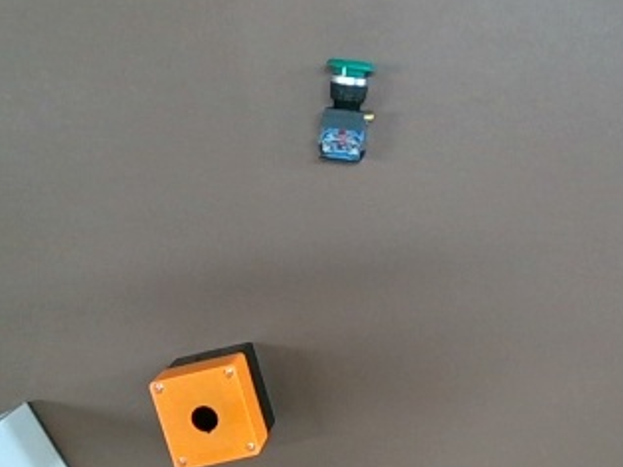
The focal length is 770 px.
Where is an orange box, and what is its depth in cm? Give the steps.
Position in the image: (208, 396)
Edges: (197, 355), (228, 459)
Apparent size = √((228 − 197)² + (459 − 355)²) = 109 px
Real size ≈ 8.8 cm
Depth = focal length × real size ÷ apparent size = 770 × 8.8 ÷ 109 = 62.2 cm
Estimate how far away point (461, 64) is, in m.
0.617
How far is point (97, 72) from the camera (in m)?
0.626
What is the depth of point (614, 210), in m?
0.634
